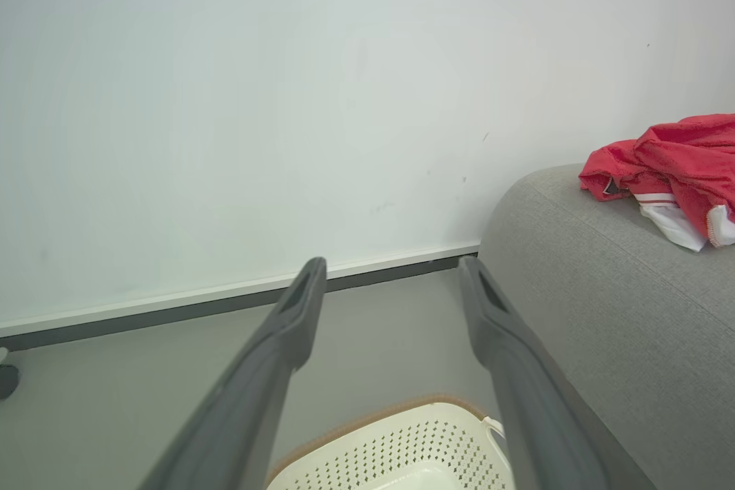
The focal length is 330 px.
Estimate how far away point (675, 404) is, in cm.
36.6
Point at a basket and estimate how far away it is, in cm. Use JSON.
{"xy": [396, 448], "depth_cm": 43.3}
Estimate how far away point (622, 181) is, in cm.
45.1
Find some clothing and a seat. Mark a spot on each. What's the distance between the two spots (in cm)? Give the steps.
Clothing: pixel (692, 174), depth ~ 37.7 cm
Seat: pixel (638, 324), depth ~ 39.9 cm
Difference across the image ~ 18.8 cm
Depth difference = 39.9 - 37.7 = 2.2 cm
Distance = sqrt(difference across the image**2 + depth difference**2) = sqrt(18.8**2 + 2.2**2) = 18.9 cm
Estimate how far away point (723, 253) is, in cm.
39.0
